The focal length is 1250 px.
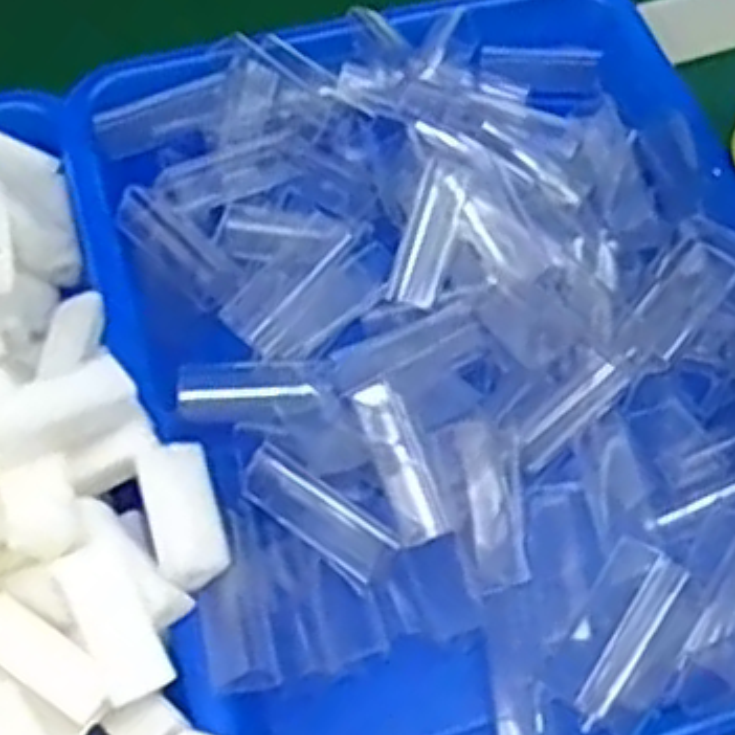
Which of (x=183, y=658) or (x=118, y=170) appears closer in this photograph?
(x=183, y=658)

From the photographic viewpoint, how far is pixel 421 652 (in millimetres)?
399

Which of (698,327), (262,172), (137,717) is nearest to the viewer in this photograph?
(137,717)

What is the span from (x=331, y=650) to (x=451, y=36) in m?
0.268

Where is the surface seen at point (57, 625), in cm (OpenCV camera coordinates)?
(-8.9, 7.5, 37.9)

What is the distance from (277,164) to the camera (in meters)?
0.506

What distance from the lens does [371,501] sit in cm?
41.3

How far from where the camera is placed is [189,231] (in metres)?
0.497

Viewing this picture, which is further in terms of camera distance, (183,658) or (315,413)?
(315,413)

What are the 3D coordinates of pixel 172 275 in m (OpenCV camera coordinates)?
(-0.071, -0.034, 0.479)

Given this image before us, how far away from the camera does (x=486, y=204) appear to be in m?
0.469

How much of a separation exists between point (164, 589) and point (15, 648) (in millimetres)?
44

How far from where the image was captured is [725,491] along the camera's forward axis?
0.420 metres

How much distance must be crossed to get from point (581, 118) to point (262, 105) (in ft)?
0.425

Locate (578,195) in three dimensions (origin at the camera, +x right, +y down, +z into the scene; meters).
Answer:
(0.083, -0.067, 0.484)

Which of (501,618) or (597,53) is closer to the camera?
(501,618)

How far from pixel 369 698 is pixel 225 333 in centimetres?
14.4

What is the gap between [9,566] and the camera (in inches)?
15.47

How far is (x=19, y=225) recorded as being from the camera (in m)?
0.483

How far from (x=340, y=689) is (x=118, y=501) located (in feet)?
0.312

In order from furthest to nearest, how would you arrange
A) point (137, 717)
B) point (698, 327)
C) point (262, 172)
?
1. point (262, 172)
2. point (698, 327)
3. point (137, 717)

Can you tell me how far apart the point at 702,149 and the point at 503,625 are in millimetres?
214

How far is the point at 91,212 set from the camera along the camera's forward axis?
0.495 meters
